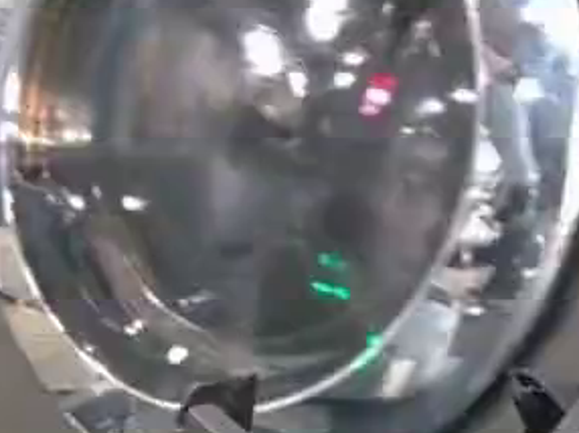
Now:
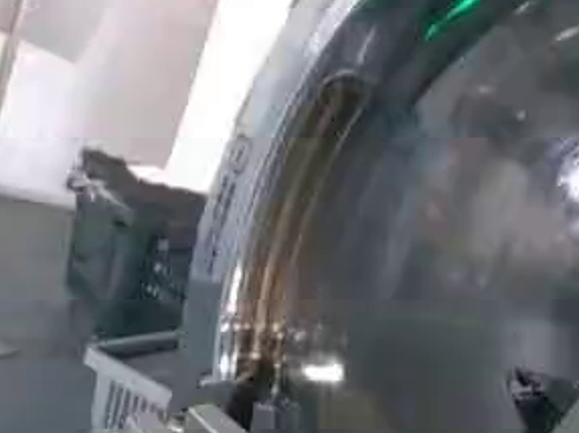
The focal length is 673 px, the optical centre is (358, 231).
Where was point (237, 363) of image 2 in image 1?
[17, 162]
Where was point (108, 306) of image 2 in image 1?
out of view
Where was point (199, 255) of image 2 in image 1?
out of view
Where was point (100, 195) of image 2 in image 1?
out of view
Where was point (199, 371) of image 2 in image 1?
out of view
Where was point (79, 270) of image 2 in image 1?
out of view
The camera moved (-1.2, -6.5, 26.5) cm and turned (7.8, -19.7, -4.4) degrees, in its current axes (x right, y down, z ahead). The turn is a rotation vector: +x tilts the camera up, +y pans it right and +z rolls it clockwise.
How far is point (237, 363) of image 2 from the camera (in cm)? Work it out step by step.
In image 1: (17, 162)
Lens distortion: small
Corrected for the turn = (17, 162) rotated by (-7.8, 19.7, 4.4) degrees = (277, 242)
Parallax in y = 242 - 363 = -121 px
Pixels from centre = 242 - 231 = 11 px
Depth = (focal length × move down - pixels from centre × move ahead) / parallax = (673 × (-6.5) - 11 × 26.5) / (-121) = (-4374.5 - 291.5) / (-121) = -4666 / (-121) = 38.6 cm
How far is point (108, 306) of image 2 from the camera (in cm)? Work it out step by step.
In image 1: out of view, so can't triangulate
Estimated depth ≈ 168.8 cm
